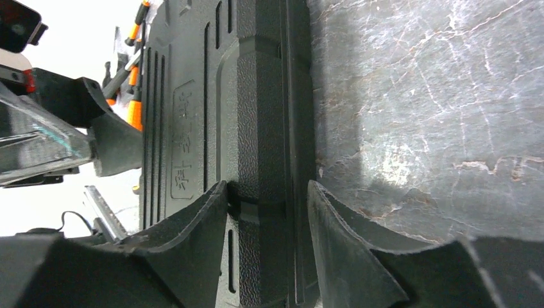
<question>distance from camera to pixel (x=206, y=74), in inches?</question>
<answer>~7.0 in</answer>
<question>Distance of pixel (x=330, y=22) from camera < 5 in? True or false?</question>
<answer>false</answer>
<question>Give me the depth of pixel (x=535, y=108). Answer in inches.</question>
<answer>~4.4 in</answer>
